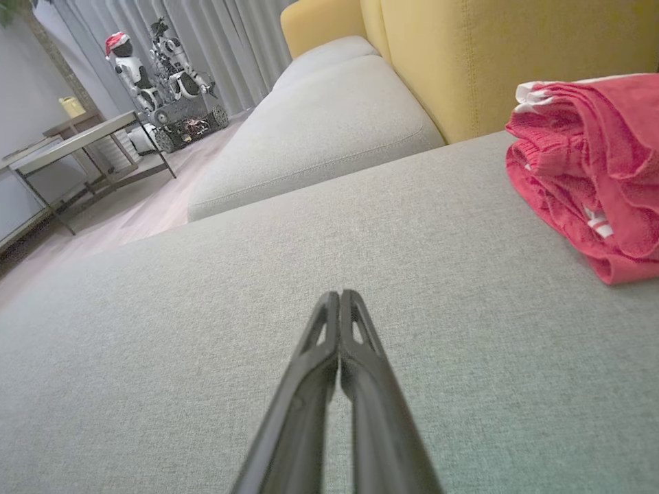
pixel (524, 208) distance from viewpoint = 274 millimeters
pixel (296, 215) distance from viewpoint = 403 millimeters
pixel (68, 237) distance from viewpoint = 2104 millimeters
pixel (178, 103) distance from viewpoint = 3281 millimeters
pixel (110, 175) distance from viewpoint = 3032 millimeters
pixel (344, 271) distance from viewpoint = 283 millimeters
